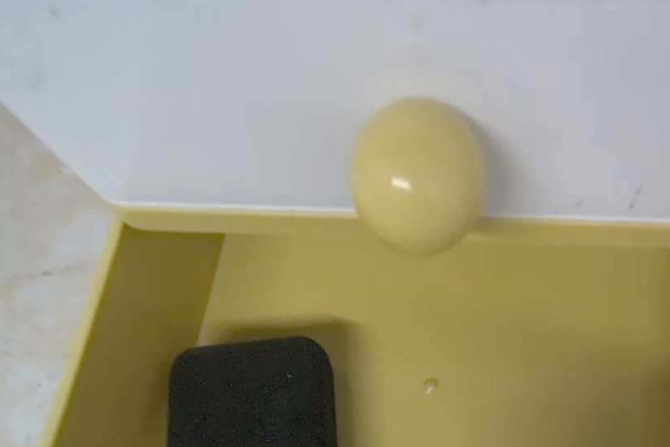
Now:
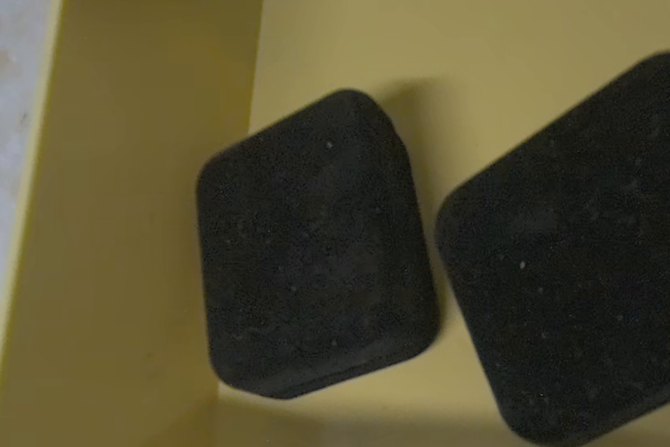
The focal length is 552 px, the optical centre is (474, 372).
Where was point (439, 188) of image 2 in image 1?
[353, 402]
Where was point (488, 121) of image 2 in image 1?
[393, 367]
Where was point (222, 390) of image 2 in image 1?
out of view
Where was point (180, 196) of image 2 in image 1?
[150, 370]
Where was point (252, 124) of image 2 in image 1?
[206, 308]
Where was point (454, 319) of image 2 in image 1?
out of view
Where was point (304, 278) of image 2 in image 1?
out of view
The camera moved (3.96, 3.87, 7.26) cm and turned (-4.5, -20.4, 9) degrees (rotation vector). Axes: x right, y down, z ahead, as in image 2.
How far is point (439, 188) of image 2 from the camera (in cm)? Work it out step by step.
Same point in image 1: (353, 402)
Lens distortion: small, but non-square pixels can throw off triangulation
Estimated depth ≈ 14.1 cm
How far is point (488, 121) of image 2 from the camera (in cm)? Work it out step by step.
Same point in image 1: (393, 367)
Lens distortion: small, but non-square pixels can throw off triangulation
Estimated depth ≈ 13.7 cm
